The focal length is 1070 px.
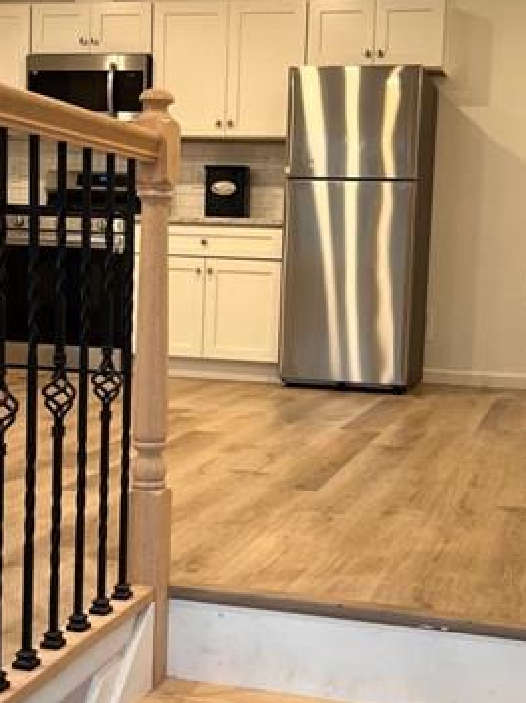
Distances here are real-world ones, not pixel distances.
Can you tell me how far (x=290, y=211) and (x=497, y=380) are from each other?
147 centimetres

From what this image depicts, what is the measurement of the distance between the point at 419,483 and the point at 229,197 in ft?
9.64

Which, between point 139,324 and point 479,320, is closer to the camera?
point 139,324

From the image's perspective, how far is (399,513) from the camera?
112 inches

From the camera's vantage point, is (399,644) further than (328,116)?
No

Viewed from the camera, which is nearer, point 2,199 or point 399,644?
point 2,199

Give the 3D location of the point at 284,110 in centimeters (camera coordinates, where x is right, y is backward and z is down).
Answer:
(12, -562, -127)

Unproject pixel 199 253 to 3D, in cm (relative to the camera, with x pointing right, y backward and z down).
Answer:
(-33, -563, -52)

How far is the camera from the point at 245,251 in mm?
5528

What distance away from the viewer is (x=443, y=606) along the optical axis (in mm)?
2049

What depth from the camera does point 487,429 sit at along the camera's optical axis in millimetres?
4317

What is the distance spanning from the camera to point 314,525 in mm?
2657

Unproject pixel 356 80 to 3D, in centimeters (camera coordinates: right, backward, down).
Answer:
(45, -511, -130)

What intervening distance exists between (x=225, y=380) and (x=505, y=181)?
1.81 meters

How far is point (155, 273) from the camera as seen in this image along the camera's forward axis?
207cm

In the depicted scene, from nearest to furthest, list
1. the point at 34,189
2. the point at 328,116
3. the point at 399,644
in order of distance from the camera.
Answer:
the point at 34,189 → the point at 399,644 → the point at 328,116

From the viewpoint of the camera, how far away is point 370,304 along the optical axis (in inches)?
205

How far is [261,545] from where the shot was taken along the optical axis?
244cm

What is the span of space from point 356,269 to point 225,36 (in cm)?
147

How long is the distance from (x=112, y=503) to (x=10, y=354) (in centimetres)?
349

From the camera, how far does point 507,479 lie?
10.9 ft

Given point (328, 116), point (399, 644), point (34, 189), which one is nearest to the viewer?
point (34, 189)

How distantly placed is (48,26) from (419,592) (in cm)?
459
